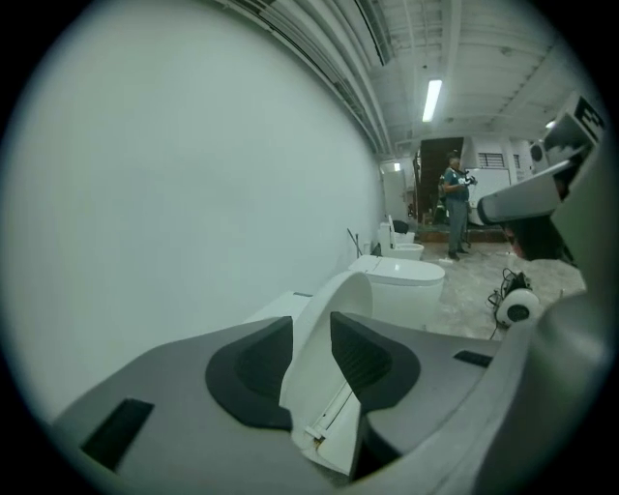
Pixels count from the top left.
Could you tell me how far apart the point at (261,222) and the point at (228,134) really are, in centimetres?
They're about 42.1 centimetres apart.
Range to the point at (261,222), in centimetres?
I'd say 65.7 centimetres.
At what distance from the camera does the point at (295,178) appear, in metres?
0.854 metres.
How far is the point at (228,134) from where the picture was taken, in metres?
It's roughly 0.485 metres from the lens.
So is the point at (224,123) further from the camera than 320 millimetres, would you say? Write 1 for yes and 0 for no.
1
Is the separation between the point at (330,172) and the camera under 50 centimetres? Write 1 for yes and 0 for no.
0
